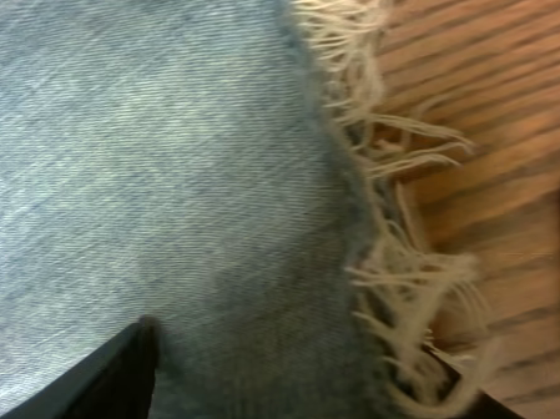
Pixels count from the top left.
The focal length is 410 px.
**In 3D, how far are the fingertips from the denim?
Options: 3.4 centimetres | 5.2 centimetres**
5.2 centimetres

